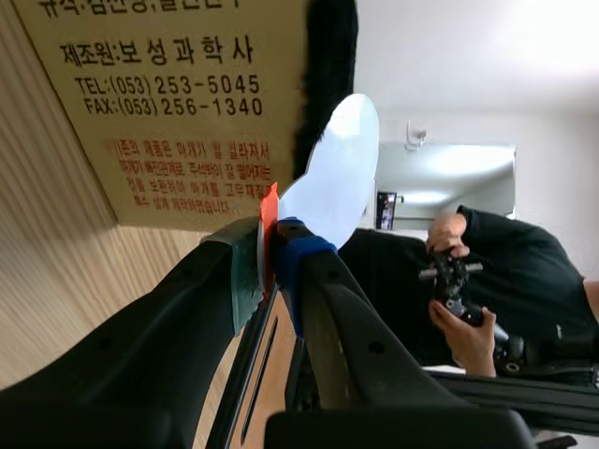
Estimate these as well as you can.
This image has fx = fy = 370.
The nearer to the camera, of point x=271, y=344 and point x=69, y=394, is point x=69, y=394.
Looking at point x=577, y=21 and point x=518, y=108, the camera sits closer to point x=577, y=21.
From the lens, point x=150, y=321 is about 3 in away.
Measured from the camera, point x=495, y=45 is 64 in away.
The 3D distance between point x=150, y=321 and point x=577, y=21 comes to 76 in.
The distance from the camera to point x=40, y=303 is 6 in.
